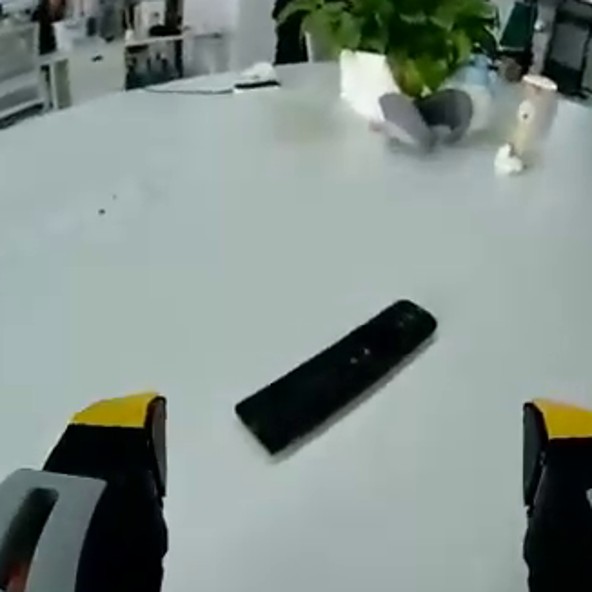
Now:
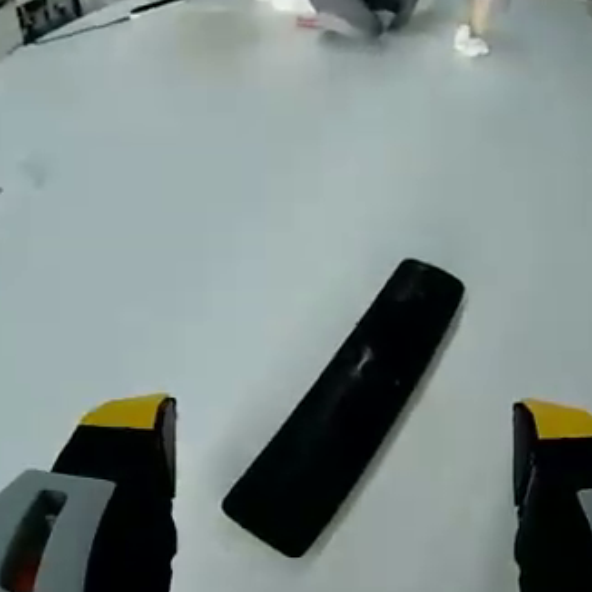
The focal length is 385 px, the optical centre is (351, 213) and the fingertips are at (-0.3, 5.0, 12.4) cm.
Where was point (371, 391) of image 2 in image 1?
[357, 371]
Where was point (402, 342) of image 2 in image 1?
[385, 346]
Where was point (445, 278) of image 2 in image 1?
[427, 316]
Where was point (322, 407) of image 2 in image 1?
[319, 372]
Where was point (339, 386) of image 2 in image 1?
[334, 364]
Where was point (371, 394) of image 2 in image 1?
[356, 373]
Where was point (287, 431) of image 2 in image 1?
[293, 379]
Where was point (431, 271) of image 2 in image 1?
[419, 310]
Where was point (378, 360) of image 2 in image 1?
[371, 355]
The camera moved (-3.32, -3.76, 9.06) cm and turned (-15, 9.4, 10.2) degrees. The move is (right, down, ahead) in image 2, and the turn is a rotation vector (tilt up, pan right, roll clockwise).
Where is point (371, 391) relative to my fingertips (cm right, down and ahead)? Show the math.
Same point in image 1: (357, 371)
Lens distortion: noticeable, but triangulation still works here
With the camera's turn undone = (357, 371) rotated by (15, -9.4, -10.2) degrees = (313, 265)
Shift in y = 265 − 391 = -126 px
Pixels from centre = 265 − 213 = 52 px
Depth = (focal length × move down − pixels from centre × move ahead) / shift = (385 × (-3.76) − 52 × 9.06) / (-126) = (-1447.6 − 471.12) / (-126) = -1918.72 / (-126) = 15.2 cm
Right of the camera ≈ 0.9 cm
Down from the camera ≈ 7.6 cm
Offset = (right, down, depth) − fingertips = (0.9, 7.6, 15.2) − (-0.3, 5.0, 12.4) = (1.2, 2.6, 2.8) cm
Is that point where the fingertips would close? no
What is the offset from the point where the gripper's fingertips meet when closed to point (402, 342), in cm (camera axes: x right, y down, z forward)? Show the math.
Same point in image 1: (385, 346)
Lens distortion: small
With the camera's turn undone = (385, 346) rotated by (15, -9.4, -10.2) degrees = (335, 238)
Shift in y = 238 − 342 = -104 px
Pixels from centre = 238 − 213 = 25 px
Depth = (focal length × move down − pixels from centre × move ahead) / shift = (385 × (-3.76) − 25 × 9.06) / (-104) = (-1447.6 − 226.5) / (-104) = -1674.1 / (-104) = 16.1 cm
Right of the camera ≈ 2.2 cm
Down from the camera ≈ 5.7 cm
Offset = (right, down, depth) − fingertips = (2.2, 5.7, 16.1) − (-0.3, 5.0, 12.4) = (2.5, 0.7, 3.7) cm
Is that point where the fingertips would close? no
